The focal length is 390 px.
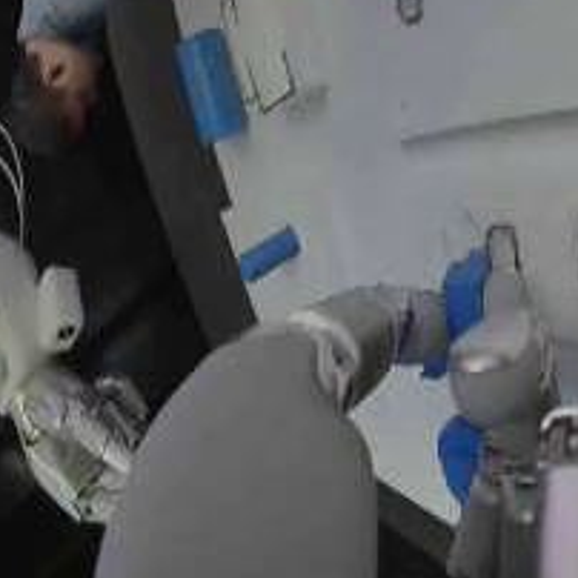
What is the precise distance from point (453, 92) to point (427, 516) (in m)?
0.261

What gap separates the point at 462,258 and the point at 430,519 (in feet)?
0.692

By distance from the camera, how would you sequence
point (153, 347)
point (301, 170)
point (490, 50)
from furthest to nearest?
point (153, 347), point (301, 170), point (490, 50)

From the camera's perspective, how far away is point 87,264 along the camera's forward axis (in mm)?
852

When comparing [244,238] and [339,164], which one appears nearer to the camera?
[339,164]

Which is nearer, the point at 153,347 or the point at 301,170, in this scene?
the point at 301,170

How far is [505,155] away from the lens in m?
0.118

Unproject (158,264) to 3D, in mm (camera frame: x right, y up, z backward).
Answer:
(-308, 51, -929)

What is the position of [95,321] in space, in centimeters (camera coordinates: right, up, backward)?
(-45.0, -4.4, -88.3)

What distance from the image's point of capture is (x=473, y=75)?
11.5 cm

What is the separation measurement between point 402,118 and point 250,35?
3.97 inches

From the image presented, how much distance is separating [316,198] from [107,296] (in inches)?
31.56

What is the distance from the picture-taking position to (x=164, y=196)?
484mm

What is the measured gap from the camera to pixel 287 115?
22.0cm

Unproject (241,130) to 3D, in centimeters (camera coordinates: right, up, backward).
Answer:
(-3.4, 8.3, -26.0)

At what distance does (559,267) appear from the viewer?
0.358ft

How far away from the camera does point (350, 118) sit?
0.179 metres

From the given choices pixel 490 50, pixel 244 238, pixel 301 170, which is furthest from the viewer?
pixel 244 238

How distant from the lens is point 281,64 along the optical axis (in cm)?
18.0

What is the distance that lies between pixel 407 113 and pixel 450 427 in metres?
0.134

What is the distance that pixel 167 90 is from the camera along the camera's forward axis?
14.62 inches

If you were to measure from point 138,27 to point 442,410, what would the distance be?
1.381ft

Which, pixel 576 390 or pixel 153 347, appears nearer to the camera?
pixel 576 390
